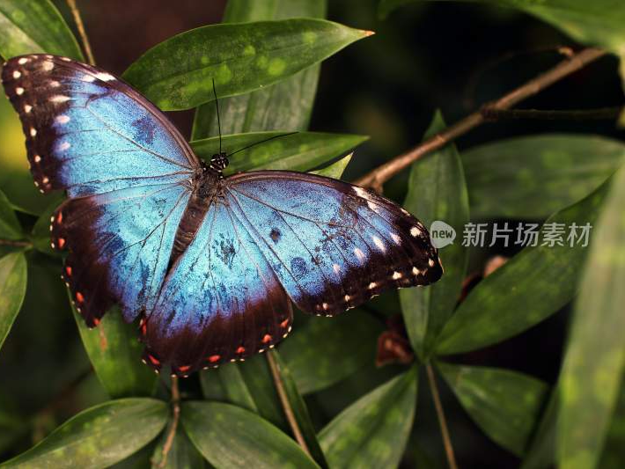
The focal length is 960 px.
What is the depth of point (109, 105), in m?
0.239
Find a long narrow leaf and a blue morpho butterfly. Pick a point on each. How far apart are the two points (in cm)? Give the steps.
Long narrow leaf: pixel (233, 59), depth: about 22.9 cm
Blue morpho butterfly: pixel (195, 223), depth: about 25.1 cm
Gap in the image plane: about 4.1 cm
Depth gap = 25.1 - 22.9 = 2.2 cm
Total distance = sqrt(gap in the image plane^2 + depth gap^2) = sqrt(4.1^2 + 2.2^2) = 4.7 cm
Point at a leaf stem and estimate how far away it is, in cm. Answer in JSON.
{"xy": [477, 118], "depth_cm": 24.5}
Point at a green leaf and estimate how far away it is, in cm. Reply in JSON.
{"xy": [447, 208], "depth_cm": 24.7}
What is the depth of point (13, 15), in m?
0.236
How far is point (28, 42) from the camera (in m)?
0.238
